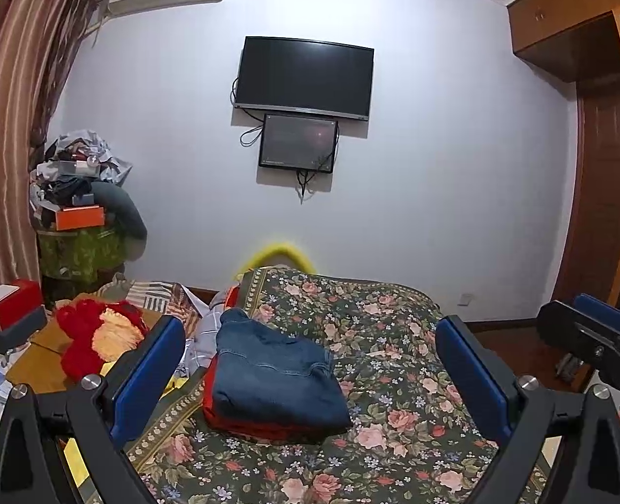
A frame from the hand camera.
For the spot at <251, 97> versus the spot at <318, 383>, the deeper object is the spot at <251, 97>.
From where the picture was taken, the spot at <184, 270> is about one hundred seventy centimetres away.
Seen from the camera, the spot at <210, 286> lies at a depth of one hundred seventy-three centimetres.
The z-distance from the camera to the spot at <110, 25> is one hundred twenty-one centimetres.
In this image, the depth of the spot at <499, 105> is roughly one hundred forty-eight centimetres.
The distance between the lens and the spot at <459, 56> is one hundred thirty-nine centimetres.
